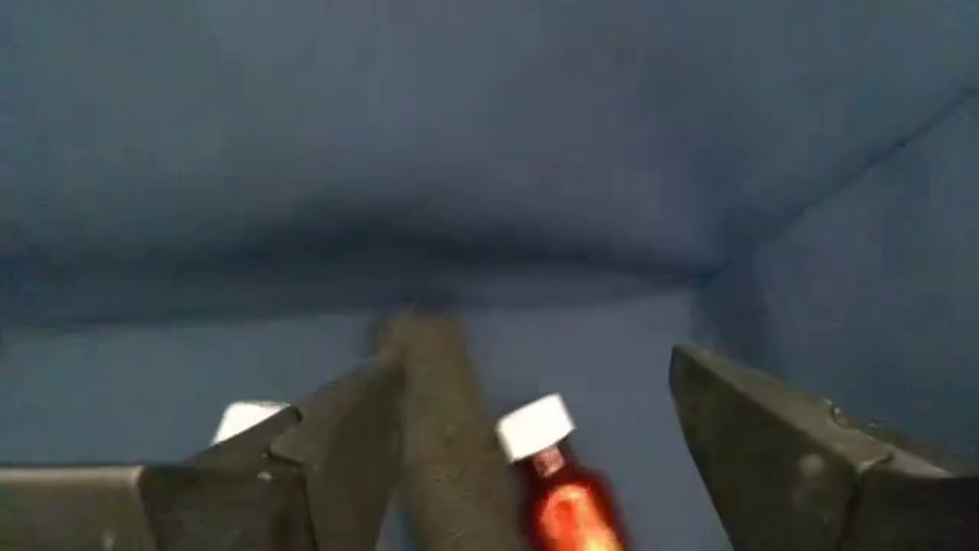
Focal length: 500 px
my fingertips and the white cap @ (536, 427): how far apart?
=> 137 millimetres
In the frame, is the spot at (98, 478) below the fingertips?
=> yes
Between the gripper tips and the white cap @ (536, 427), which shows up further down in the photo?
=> the white cap @ (536, 427)
